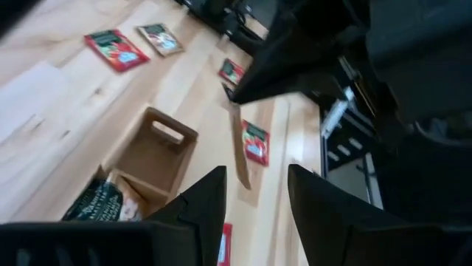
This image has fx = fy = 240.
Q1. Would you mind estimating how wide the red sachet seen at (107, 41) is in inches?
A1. 3.0

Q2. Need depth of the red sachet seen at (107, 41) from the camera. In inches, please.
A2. 14.5

